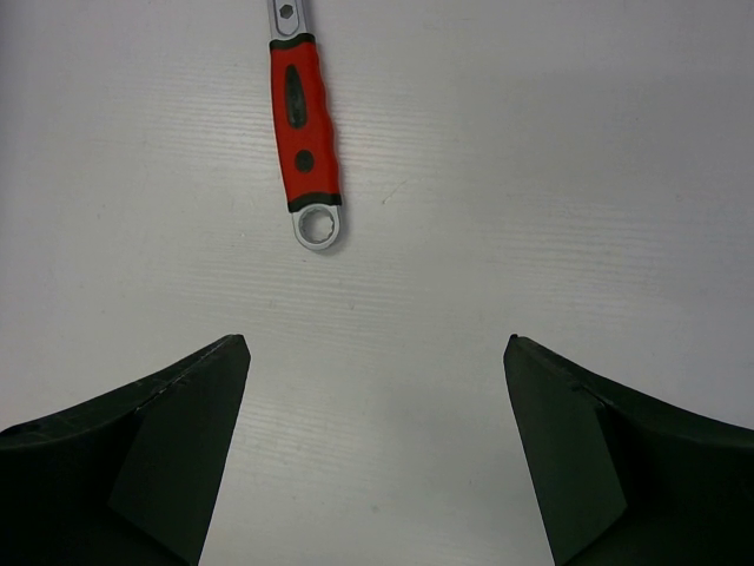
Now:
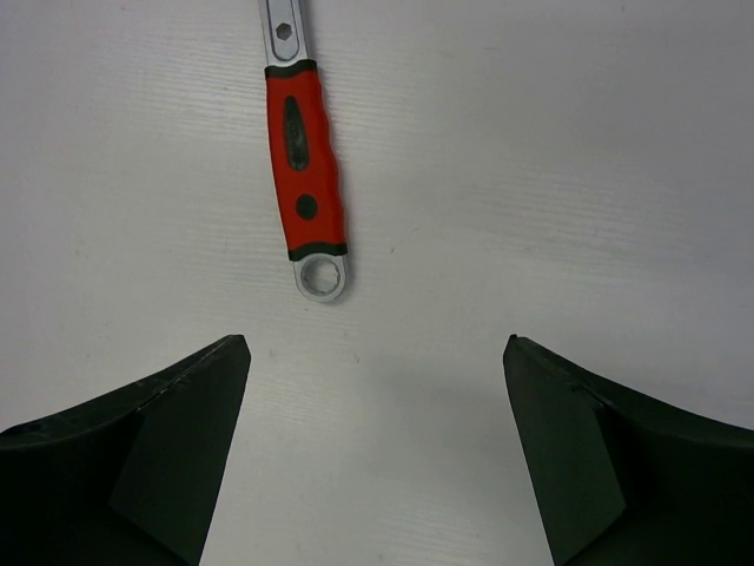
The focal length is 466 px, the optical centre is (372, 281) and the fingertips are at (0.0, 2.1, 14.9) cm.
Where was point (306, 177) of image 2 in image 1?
[304, 135]
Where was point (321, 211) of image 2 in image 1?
[317, 165]
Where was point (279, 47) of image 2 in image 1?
[282, 25]
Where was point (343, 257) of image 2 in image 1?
[337, 208]
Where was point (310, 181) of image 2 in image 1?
[308, 138]
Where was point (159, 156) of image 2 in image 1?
[175, 126]
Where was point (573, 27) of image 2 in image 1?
out of view
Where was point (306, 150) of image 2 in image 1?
[305, 111]
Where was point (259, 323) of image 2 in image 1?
[261, 275]
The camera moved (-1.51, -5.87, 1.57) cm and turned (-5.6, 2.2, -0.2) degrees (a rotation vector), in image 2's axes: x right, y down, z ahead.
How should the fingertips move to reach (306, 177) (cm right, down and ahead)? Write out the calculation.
Match in image 1: (304, 135)
Lens distortion: small
With the camera's turn undone = (304, 135) rotated by (5.6, -2.2, 0.2) degrees = (283, 82)
Parallax in y = 82 - 177 = -95 px
Pixels from centre = 82 - 281 = -199 px
Depth = (focal length * move down - pixels from centre * move ahead) / parallax = (466 * (-5.87) - (-199) * 1.57) / (-95) = (-2735.42 - (-312.43)) / (-95) = -2422.99 / (-95) = 25.5 cm
Right of the camera = (x - centre x) * depth / focal length = (306 - 372) * 25.5 / 466 = -3.6 cm
Down from the camera = (y - centre y) * depth / focal length = (177 - 281) * 25.5 / 466 = -5.7 cm
Offset = (right, down, depth) - fingertips = (-3.6, -5.7, 25.5) - (0.0, 2.1, 14.9) = (-3.6, -7.8, 10.6) cm
Between the fingers? no
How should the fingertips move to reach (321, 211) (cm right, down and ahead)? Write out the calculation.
Match in image 1: (317, 165)
Lens distortion: small
With the camera's turn undone = (317, 165) rotated by (5.6, -2.2, 0.2) degrees = (297, 114)
Parallax in y = 114 - 211 = -97 px
Pixels from centre = 114 - 281 = -167 px
Depth = (focal length * move down - pixels from centre * move ahead) / parallax = (466 * (-5.87) - (-167) * 1.57) / (-97) = (-2735.42 - (-262.19)) / (-97) = -2473.23 / (-97) = 25.5 cm
Right of the camera = (x - centre x) * depth / focal length = (321 - 372) * 25.5 / 466 = -2.8 cm
Down from the camera = (y - centre y) * depth / focal length = (211 - 281) * 25.5 / 466 = -3.8 cm
Offset = (right, down, depth) - fingertips = (-2.8, -3.8, 25.5) - (0.0, 2.1, 14.9) = (-2.8, -5.9, 10.6) cm
Between the fingers? no
